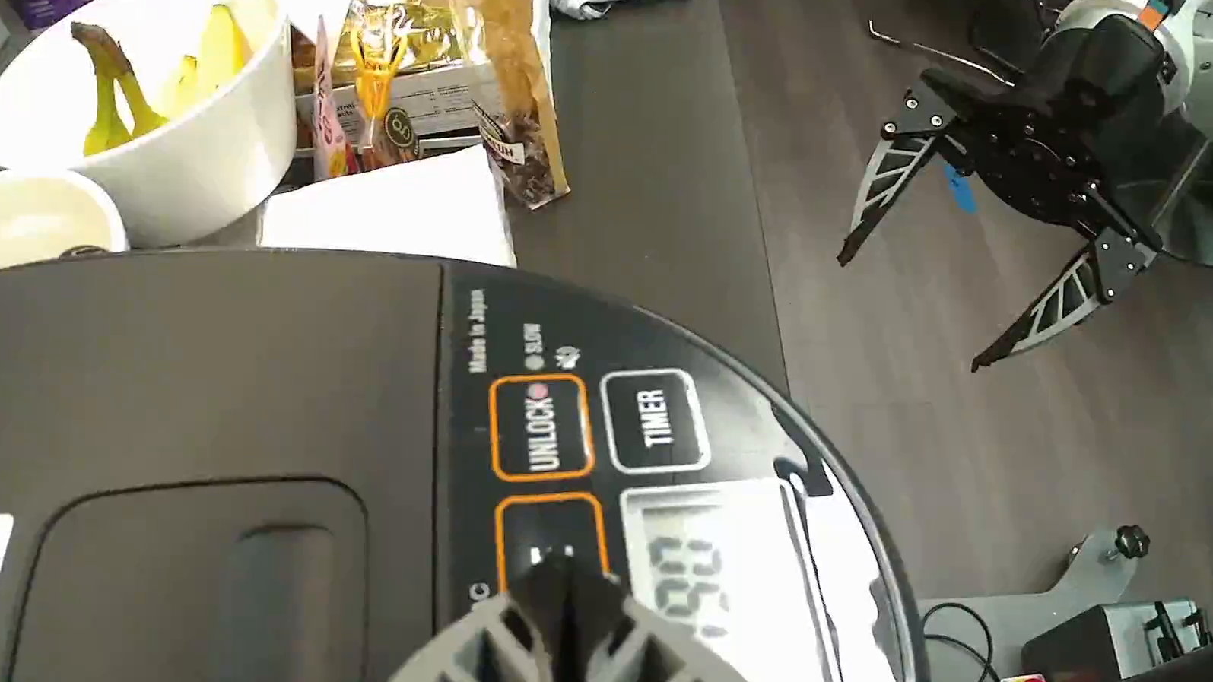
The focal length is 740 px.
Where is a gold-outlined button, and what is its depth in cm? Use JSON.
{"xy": [550, 526], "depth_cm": 12.4}
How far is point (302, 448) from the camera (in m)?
0.130
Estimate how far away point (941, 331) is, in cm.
154.1
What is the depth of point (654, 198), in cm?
61.9
